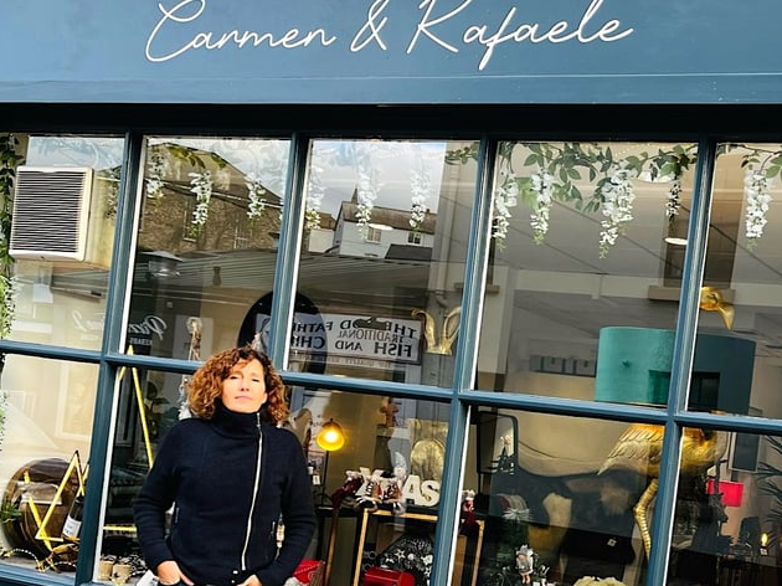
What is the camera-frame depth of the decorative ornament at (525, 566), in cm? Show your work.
Edges: (526, 544), (523, 583)
True span parallel to the image plane ≈ 15.6 cm
Span in pixels = √((526 - 523)² + (583 - 544)²) = 39 px
Focal length ≈ 1090 px
Depth = focal length × true span / span in pixels = 1090 × 15.6 / 39 = 436.0 cm
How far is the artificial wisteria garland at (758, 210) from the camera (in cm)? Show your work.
Edges: (755, 168), (753, 242)
True span parallel to the image plane ≈ 26.9 cm
Span in pixels = √((755 - 753)² + (242 - 168)²) = 74 px
Depth = focal length × true span / span in pixels = 1090 × 26.9 / 74 = 396.2 cm
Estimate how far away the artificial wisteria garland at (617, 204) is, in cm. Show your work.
Edges: (613, 166), (608, 253)
True span parallel to the image plane ≈ 33.8 cm
Span in pixels = √((613 - 608)² + (253 - 166)²) = 87 px
Depth = focal length × true span / span in pixels = 1090 × 33.8 / 87 = 423.5 cm
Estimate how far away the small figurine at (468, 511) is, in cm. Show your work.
Edges: (468, 490), (468, 533)
True span parallel to the image plane ≈ 16.8 cm
Span in pixels = 533 - 490 = 43 px
Depth = focal length × true span / span in pixels = 1090 × 16.8 / 43 = 425.9 cm
